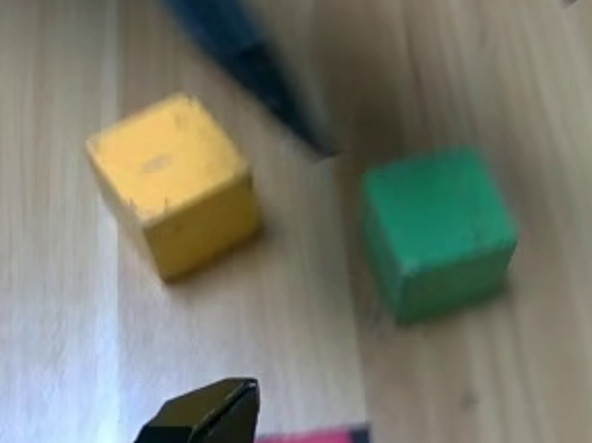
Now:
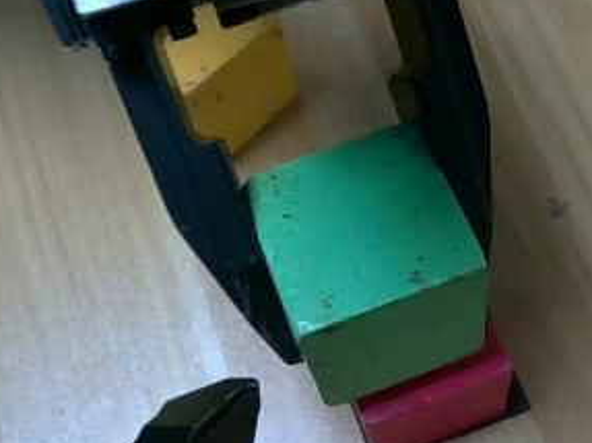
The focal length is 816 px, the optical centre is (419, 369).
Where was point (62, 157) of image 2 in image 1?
[19, 227]
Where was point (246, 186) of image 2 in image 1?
moved
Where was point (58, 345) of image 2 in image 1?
out of view
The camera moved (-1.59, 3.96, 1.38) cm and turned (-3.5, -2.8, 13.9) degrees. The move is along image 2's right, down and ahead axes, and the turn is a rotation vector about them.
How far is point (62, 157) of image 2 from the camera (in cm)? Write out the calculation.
In image 1: (19, 227)
Lens distortion: small
Without the rotation = (19, 227) rotated by (3.5, 2.8, -13.9) degrees = (36, 274)
Disparity in y = 274 - 157 = 117 px
Pixels from centre = 274 - 369 = -95 px
Depth = (focal length · move down - pixels from centre · move ahead) / disparity = (816 · 3.96 - (-95) · 1.38) / 117 = (3231.36 - (-131.1)) / 117 = 3362.46 / 117 = 28.7 cm
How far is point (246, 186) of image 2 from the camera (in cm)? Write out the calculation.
In image 1: it moved, so can't triangulate
Estimated depth ≈ 18.2 cm
